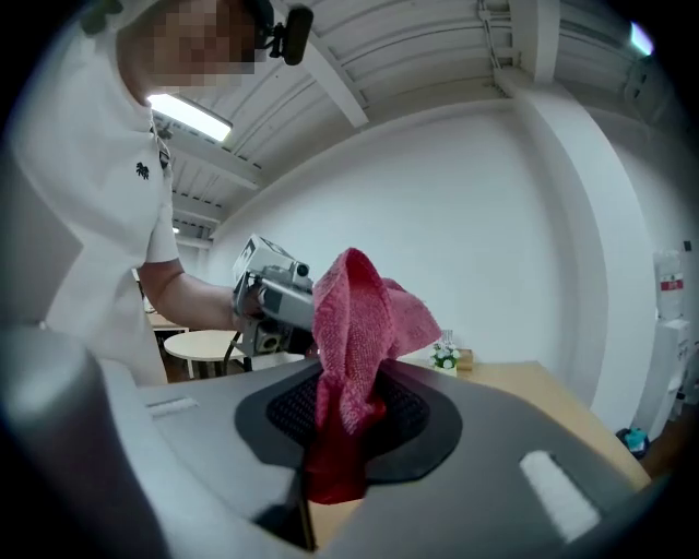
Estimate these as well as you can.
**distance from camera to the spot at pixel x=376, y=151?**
122 cm

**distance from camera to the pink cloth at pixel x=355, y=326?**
9 cm

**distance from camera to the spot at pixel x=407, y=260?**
102 cm

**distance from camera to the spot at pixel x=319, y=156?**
149 cm

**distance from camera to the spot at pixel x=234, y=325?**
21 cm

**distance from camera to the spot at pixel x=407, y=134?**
108 cm

